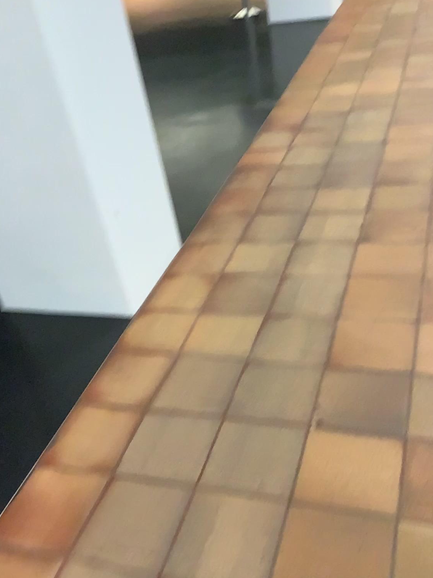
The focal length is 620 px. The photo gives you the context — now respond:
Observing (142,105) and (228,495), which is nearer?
(228,495)

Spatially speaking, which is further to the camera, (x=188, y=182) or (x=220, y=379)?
(x=188, y=182)

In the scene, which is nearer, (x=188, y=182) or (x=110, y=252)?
(x=110, y=252)

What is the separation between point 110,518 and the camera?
156cm

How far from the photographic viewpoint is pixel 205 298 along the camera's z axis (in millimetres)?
2303

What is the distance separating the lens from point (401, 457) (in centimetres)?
156

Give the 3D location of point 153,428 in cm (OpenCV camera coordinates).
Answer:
(-18, 41, 180)

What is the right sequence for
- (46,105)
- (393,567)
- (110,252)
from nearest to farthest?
1. (393,567)
2. (46,105)
3. (110,252)

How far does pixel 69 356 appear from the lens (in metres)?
2.17

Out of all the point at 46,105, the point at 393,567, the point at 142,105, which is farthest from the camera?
the point at 142,105

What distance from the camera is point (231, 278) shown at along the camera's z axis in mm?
2390

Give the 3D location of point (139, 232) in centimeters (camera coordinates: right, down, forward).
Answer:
(-29, -21, 234)

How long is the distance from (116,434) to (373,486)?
0.75 metres

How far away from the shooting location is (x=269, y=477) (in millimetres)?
1575

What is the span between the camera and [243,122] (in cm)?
389

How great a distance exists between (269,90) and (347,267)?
7.96 feet

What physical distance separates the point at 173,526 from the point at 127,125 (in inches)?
54.2

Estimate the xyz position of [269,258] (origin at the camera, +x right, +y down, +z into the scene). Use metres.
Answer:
(0.21, -0.12, 2.46)

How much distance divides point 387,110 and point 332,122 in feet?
1.09

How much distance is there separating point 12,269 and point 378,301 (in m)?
1.37

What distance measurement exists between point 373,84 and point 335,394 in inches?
113

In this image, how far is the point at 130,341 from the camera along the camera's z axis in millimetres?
2162

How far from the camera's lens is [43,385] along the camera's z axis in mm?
2057
